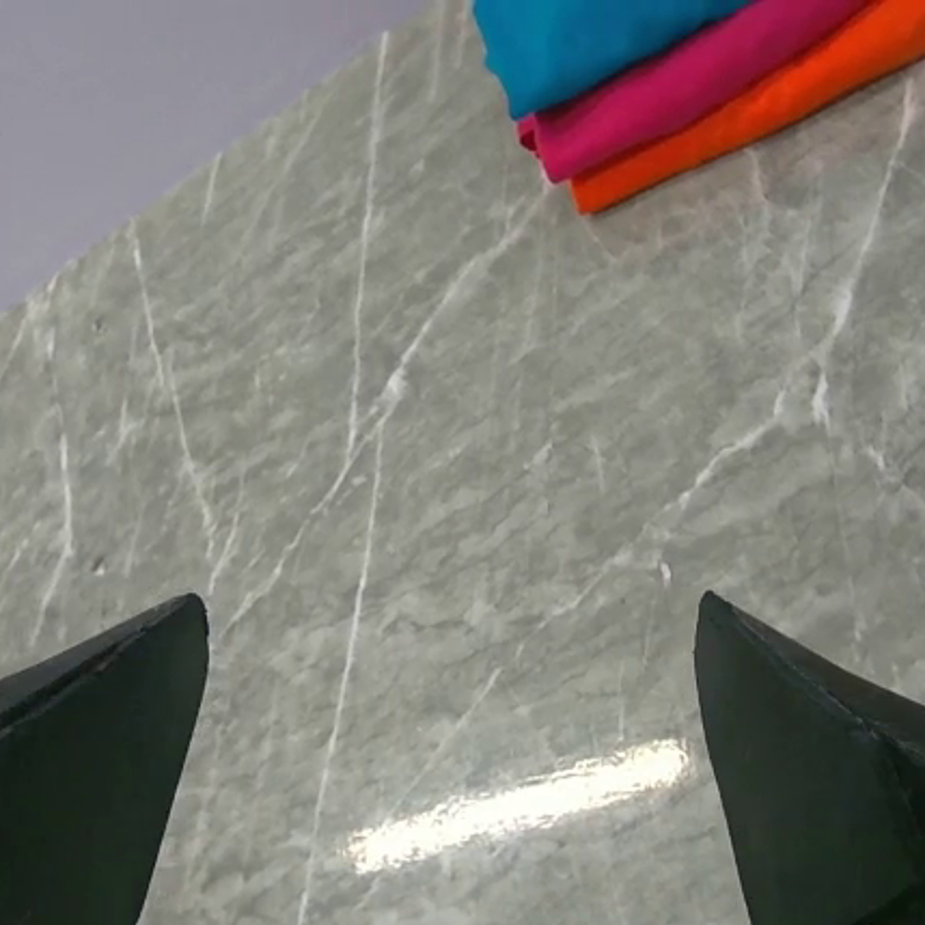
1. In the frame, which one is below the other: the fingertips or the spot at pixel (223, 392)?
the fingertips
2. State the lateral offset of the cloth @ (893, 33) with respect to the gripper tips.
right by 17.6 centimetres
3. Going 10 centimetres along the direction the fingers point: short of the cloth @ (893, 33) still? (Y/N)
Y
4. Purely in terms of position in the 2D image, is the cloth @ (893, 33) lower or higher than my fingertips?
higher
